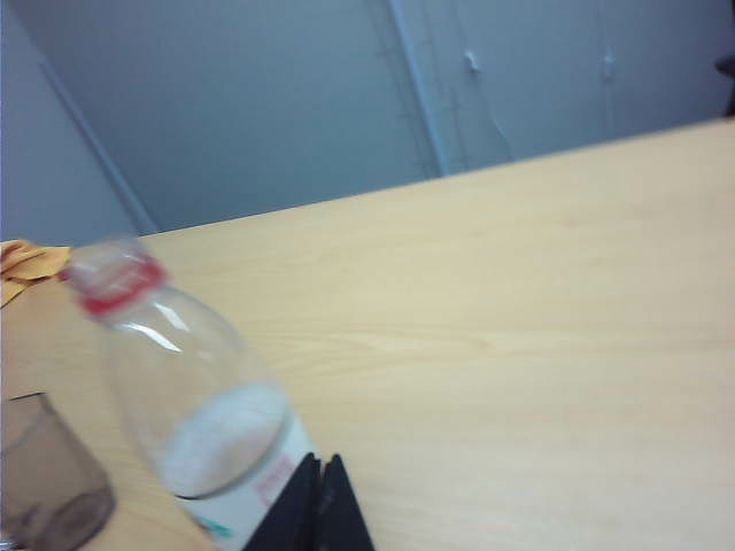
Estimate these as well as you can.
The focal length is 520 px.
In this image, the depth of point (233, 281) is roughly 71.4 cm.
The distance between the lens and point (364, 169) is 214.0 cm.
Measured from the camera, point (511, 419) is 35.6 cm away.
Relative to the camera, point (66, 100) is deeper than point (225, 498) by 210.1 cm.
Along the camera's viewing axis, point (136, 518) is 39.9 cm out.
